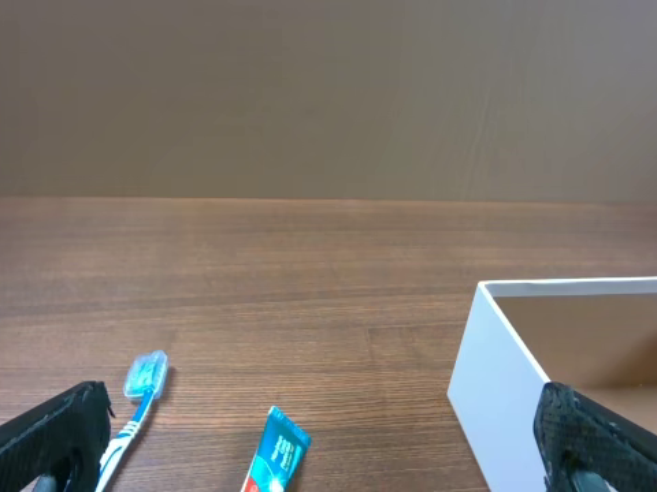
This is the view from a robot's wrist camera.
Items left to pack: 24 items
**Is the distance from the camera to the surface at [155, 305] greater than the distance to the toothpaste at [277, 458]? (Y/N)**
Y.

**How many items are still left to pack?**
There are 24 items left to pack.

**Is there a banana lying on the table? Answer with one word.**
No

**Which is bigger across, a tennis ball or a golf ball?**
A tennis ball is bigger across than a golf ball.

**Which of the two, the surface at [527, 129] or the toothbrush at [136, 398], is further from the camera?**
The surface at [527, 129].

**Can you tell how far the surface at [312, 19] is from the camera, in cm? Roughly is fine.**
51 centimeters.

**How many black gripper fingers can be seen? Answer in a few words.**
Two gripper fingers

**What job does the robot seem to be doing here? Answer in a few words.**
Packing toiletries into a box

